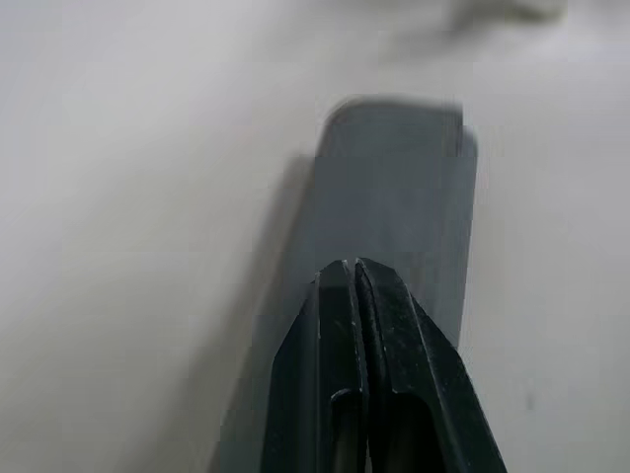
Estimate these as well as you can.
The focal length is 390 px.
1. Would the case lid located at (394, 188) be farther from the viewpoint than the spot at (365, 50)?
No
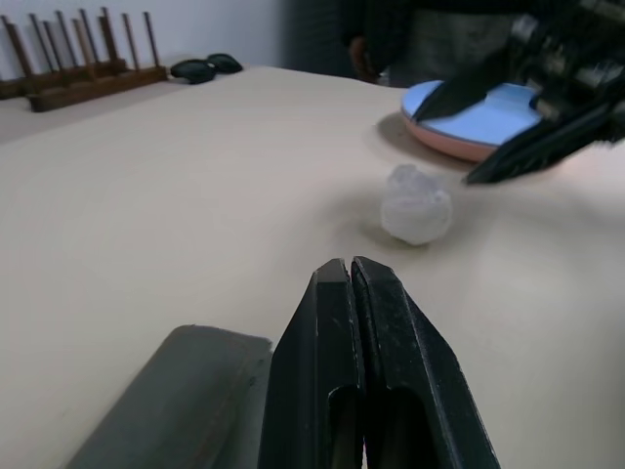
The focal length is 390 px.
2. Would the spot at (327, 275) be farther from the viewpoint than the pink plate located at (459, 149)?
No
